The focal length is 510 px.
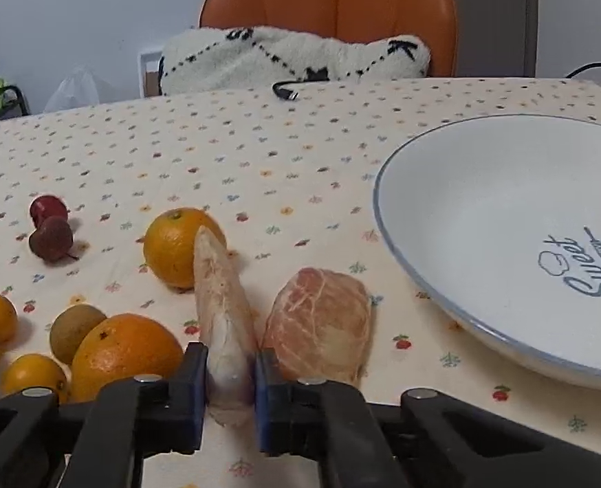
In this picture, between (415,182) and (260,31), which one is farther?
(260,31)

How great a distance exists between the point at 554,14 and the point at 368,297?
5.333 ft

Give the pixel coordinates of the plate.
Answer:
(483,322)

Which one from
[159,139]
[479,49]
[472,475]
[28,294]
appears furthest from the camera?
[479,49]

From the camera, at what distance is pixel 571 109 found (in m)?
0.406

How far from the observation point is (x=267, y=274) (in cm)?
24.9

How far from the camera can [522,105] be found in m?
0.413

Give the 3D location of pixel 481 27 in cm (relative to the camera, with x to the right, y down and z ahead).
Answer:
(64.6, -73.8, 159.1)

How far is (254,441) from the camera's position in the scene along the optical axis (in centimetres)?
17.1

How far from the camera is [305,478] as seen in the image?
0.158 m

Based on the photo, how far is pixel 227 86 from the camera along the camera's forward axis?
2.712 ft

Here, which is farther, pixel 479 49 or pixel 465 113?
pixel 479 49

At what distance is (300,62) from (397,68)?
0.543 feet

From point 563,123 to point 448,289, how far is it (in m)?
0.153

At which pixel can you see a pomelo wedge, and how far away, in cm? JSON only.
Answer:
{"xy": [221, 322], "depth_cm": 14.2}

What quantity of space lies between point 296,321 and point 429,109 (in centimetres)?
28.9

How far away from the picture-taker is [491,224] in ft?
0.853

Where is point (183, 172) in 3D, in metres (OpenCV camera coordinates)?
(-0.082, -0.050, 0.351)

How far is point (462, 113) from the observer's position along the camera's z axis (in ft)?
1.343
